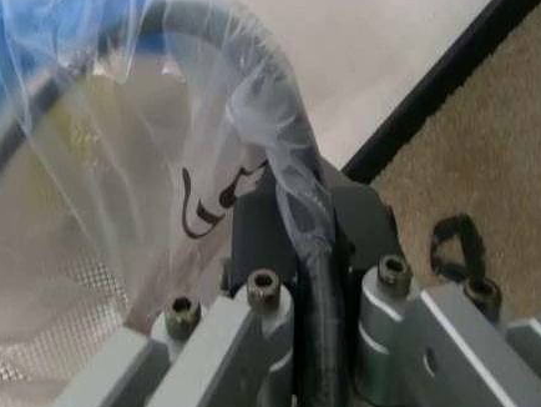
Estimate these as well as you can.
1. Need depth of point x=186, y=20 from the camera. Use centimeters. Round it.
13 centimeters or so.
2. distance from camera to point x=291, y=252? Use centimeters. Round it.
10 centimeters, roughly.
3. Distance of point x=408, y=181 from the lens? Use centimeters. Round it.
Its depth is about 55 centimeters.
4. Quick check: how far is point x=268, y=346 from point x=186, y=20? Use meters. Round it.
My estimate is 0.09 meters.
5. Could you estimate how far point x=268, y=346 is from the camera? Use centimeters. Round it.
Around 8 centimeters.
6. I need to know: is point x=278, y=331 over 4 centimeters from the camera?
Yes.
